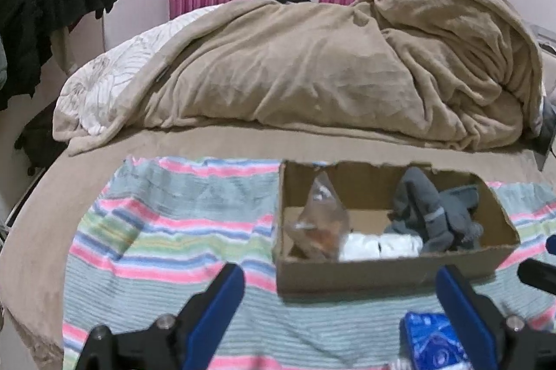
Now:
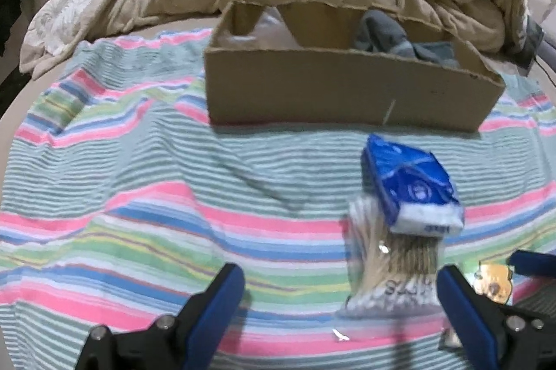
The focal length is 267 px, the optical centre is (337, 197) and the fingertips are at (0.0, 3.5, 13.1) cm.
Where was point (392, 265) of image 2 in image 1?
out of view
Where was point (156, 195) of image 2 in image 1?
[249, 363]
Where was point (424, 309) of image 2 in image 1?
out of view
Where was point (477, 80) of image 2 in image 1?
[495, 250]
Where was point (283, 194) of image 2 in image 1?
[342, 356]
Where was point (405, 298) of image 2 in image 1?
out of view
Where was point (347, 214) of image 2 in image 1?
[387, 365]
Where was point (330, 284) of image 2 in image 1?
out of view
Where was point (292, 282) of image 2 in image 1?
out of view
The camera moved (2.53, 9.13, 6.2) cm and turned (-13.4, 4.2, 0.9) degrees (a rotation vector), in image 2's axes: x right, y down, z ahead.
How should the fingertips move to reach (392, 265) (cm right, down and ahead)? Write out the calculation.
Same point in image 1: out of view, so can't triangulate
Estimated depth ≈ 14.2 cm
Right of the camera ≈ 3.0 cm
Down from the camera ≈ 3.8 cm
Offset = (right, down, depth) - fingertips = (3.0, 3.8, 14.2) - (0.0, 3.5, 13.1) = (3.0, 0.3, 1.1) cm
Between the fingers? maybe
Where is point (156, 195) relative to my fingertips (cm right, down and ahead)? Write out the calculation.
Same point in image 1: (249, 363)
Lens distortion: too large to triangulate
Estimated depth ≈ 12.6 cm
Right of the camera ≈ -10.3 cm
Down from the camera ≈ -0.1 cm
Offset = (right, down, depth) - fingertips = (-10.3, -0.1, 12.6) - (0.0, 3.5, 13.1) = (-10.3, -3.6, -0.5) cm
Between the fingers? no
